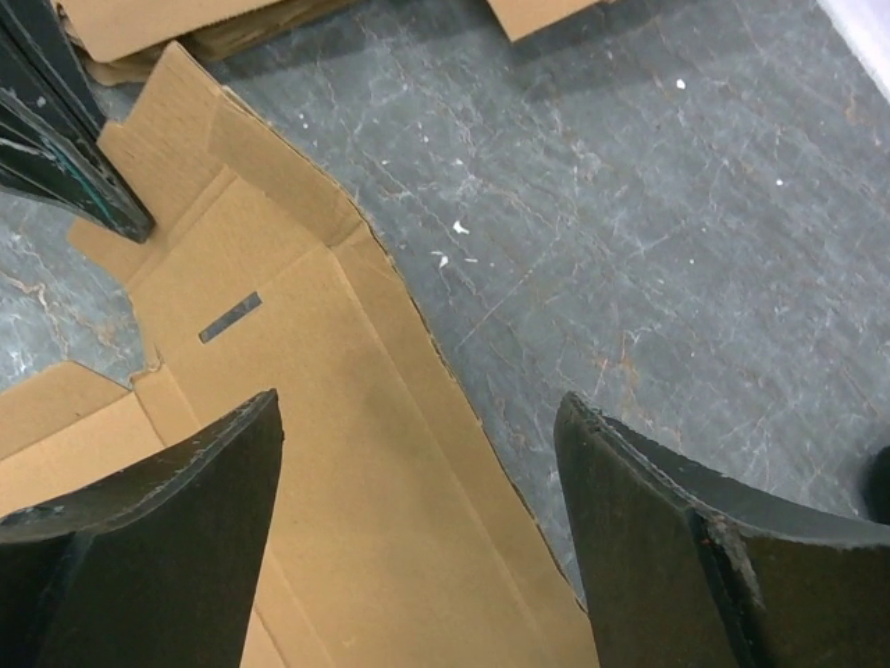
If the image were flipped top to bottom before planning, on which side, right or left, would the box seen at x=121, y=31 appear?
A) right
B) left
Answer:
B) left
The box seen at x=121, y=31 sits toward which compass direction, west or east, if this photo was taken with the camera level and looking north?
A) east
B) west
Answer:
B) west
